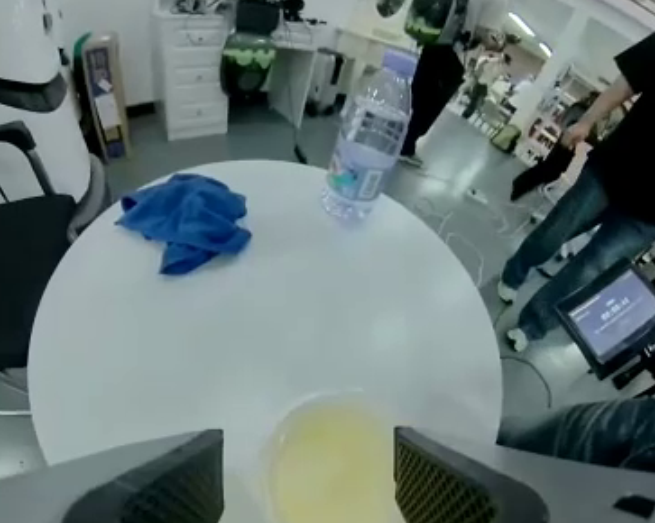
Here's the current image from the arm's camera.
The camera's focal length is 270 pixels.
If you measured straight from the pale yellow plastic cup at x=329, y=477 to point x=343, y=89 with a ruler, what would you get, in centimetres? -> 270.7 cm
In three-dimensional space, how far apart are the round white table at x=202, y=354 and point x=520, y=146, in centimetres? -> 496.8 cm
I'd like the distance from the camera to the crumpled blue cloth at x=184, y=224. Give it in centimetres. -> 24.2 cm
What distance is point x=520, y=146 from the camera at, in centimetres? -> 364.4 cm
